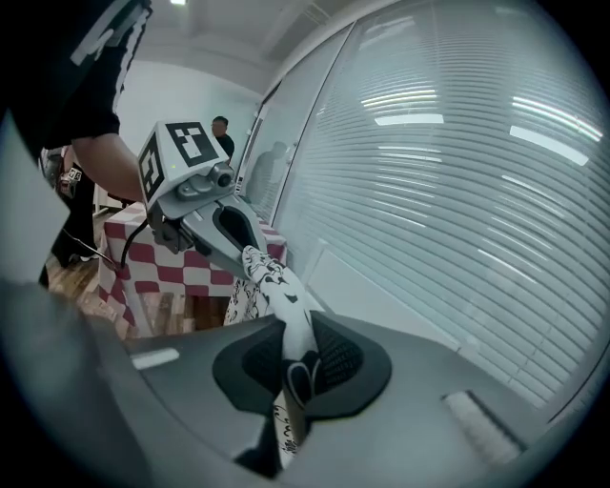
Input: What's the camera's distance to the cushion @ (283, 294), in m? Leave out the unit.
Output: 0.106
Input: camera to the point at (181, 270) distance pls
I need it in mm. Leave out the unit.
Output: 367
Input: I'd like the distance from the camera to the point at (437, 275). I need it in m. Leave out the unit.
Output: 0.213
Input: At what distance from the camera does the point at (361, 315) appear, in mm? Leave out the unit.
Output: 240
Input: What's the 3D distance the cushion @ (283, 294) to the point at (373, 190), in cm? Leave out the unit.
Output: 34.2
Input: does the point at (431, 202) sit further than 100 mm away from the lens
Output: Yes
